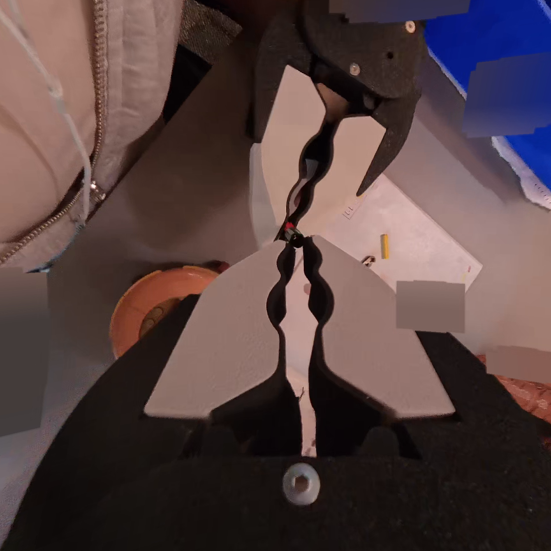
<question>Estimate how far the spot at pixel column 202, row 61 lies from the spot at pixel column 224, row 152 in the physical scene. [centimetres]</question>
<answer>16.0</answer>
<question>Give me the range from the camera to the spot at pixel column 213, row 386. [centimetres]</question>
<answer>7.0</answer>
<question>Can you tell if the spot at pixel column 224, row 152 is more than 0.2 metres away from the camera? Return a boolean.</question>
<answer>True</answer>
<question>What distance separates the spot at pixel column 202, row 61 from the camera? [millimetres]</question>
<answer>339</answer>
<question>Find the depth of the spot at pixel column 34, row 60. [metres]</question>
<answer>0.129</answer>
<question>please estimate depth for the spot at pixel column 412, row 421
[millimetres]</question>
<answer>61</answer>
